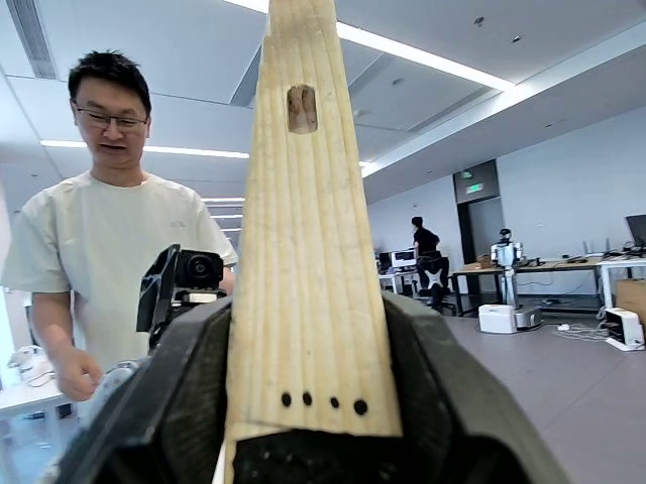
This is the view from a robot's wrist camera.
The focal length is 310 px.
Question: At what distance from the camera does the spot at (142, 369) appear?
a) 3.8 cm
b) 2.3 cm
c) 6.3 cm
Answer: c)

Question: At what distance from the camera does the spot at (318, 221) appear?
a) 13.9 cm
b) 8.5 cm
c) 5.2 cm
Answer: b)

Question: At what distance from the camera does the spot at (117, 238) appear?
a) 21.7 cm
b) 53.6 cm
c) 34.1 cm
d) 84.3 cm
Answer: d)

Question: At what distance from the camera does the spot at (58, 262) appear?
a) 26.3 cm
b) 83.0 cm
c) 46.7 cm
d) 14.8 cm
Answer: b)

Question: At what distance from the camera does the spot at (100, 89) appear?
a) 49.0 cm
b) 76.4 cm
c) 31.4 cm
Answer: b)

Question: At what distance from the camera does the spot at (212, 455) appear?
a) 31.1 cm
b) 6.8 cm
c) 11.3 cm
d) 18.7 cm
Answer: b)

